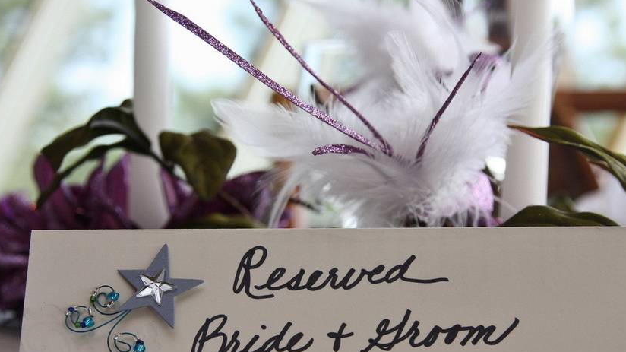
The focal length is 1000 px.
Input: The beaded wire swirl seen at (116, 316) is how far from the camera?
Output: roughly 35.4 cm
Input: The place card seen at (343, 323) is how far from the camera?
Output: roughly 35.1 cm
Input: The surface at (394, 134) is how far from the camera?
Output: roughly 38.4 cm
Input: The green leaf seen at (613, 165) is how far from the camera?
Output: roughly 39.1 cm
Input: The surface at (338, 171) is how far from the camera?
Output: roughly 39.2 cm
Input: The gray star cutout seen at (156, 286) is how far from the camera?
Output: roughly 35.3 cm
